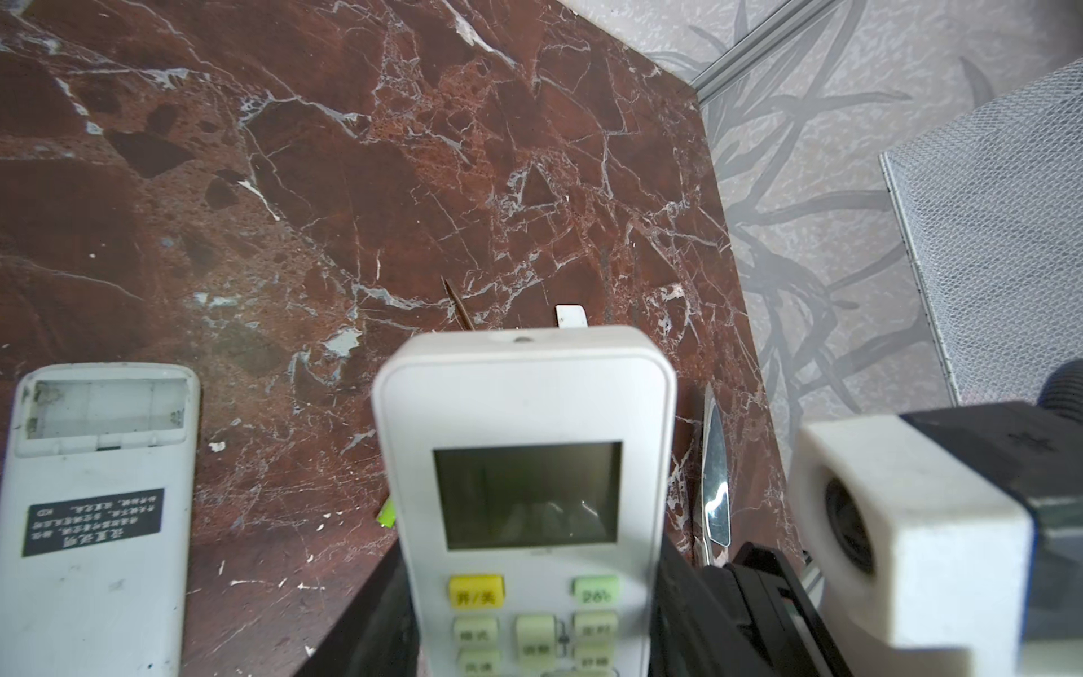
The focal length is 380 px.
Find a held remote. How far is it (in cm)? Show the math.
Position in the image: (524, 468)
Opposite edges: (393, 501), (664, 501)
Size in pixels = 664 − 393 = 271 px
Physical size ≈ 5.3 cm
Depth = focal length × physical size / size in pixels = 380 × 5.3 / 271 = 7.4 cm
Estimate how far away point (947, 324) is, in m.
0.377
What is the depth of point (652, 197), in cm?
48.6
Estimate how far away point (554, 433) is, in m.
0.070
